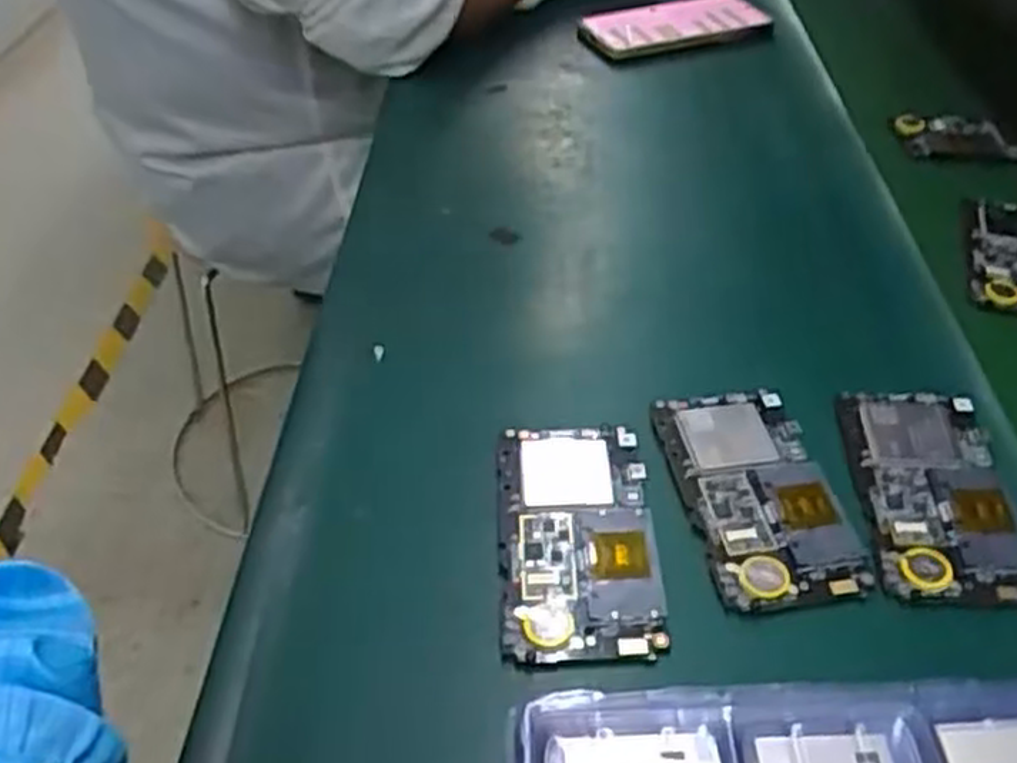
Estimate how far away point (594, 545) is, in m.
0.437
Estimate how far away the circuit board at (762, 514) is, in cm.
46.0
